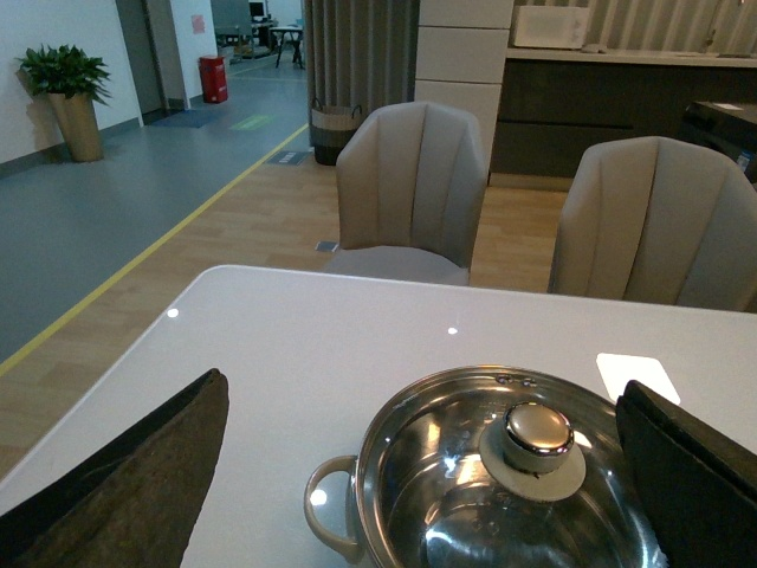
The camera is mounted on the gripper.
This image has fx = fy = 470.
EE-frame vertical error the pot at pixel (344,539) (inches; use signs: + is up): -9
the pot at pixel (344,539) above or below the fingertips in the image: below
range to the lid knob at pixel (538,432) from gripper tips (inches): 9
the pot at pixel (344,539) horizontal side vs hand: left
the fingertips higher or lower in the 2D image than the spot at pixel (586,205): lower
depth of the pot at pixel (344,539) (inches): 13
